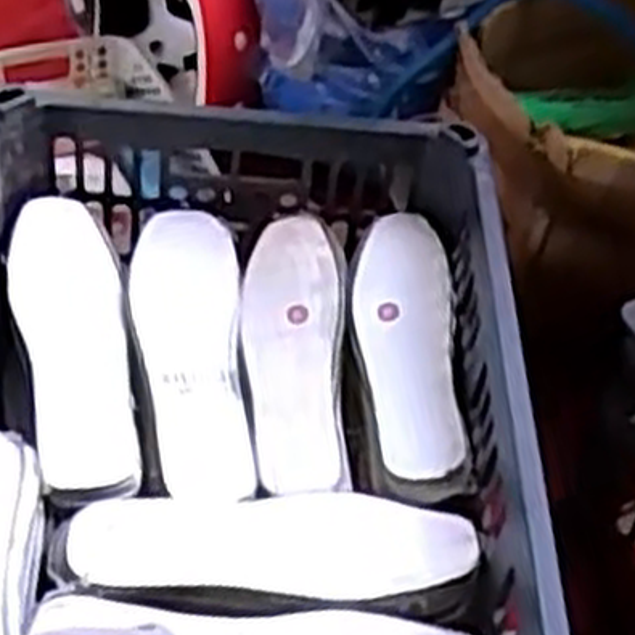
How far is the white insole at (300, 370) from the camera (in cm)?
81.7
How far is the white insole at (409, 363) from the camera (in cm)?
81.0
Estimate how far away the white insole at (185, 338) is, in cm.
79.8
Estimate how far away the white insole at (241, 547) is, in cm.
69.8
